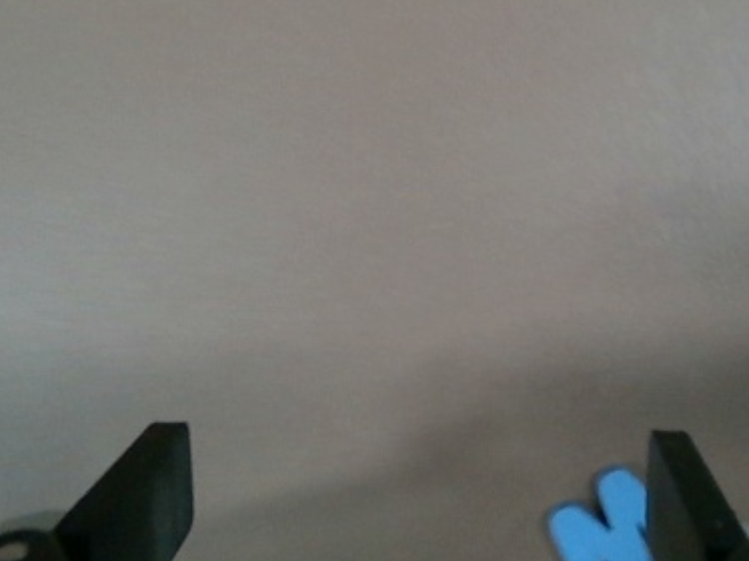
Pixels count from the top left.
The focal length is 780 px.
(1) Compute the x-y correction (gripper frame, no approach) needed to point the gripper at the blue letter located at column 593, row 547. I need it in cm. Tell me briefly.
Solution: Move 4.9 centimeters right and 6.2 centimeters down.
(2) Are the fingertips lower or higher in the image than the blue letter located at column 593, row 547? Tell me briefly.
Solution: The fingertips are higher in the image.
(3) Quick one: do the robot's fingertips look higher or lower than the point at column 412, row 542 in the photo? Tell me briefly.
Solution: The robot's fingertips are higher in the photo.
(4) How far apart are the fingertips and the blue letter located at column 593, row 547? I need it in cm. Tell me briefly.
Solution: 10.8 centimeters in a straight line.
